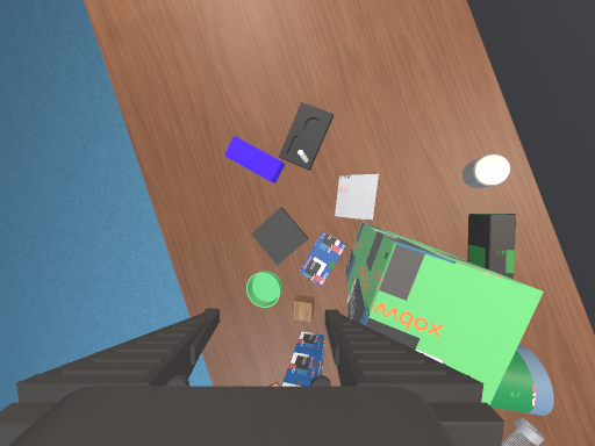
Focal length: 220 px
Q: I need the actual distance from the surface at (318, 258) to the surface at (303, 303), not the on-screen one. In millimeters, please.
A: 67
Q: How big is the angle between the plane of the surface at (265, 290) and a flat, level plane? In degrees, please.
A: 0
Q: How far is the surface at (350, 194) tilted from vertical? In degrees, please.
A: 54
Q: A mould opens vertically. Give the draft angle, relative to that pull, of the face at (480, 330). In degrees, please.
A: 90
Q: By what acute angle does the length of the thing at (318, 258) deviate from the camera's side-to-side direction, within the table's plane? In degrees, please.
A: 60
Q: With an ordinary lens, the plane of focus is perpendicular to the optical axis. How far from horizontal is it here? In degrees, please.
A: 12
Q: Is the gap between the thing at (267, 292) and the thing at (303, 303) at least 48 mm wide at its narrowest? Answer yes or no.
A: No.
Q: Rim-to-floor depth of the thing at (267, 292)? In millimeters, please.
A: 14
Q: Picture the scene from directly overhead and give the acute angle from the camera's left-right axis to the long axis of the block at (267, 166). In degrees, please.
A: 29
